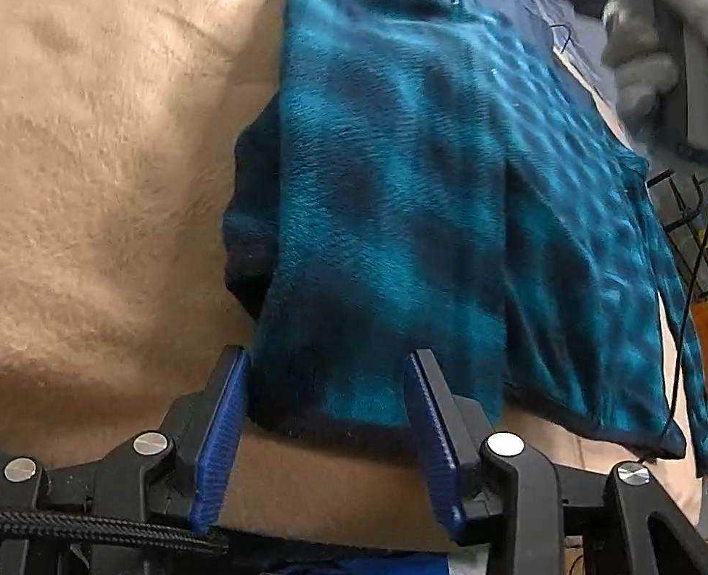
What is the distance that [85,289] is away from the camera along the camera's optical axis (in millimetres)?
125

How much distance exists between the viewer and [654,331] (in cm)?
37.1

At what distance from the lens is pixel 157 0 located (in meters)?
0.177

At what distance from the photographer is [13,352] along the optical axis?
0.340 ft

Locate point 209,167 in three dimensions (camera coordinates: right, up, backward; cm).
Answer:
(-5.9, 4.8, -17.1)

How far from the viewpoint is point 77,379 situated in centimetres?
11.5

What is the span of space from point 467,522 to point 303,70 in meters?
0.178

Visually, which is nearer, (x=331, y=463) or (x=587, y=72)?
(x=331, y=463)

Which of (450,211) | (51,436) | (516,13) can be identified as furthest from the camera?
(516,13)

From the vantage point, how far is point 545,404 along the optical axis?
0.249 meters

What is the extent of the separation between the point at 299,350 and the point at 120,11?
179 mm

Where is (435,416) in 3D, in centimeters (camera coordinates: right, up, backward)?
(1.8, -2.9, -9.5)

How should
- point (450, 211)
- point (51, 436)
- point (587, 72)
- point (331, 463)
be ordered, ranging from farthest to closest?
1. point (587, 72)
2. point (450, 211)
3. point (331, 463)
4. point (51, 436)

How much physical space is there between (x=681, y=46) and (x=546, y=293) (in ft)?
0.608

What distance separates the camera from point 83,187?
5.28 inches

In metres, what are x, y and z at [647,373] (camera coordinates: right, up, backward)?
(0.265, -0.083, -0.335)

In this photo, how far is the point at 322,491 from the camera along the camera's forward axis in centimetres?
15.9

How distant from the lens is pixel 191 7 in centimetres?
18.9

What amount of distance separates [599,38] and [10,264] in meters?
2.268

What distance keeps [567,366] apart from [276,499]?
0.656ft

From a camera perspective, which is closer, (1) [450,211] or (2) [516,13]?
(1) [450,211]

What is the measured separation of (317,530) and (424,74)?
8.71 inches

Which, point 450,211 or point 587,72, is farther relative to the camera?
point 587,72
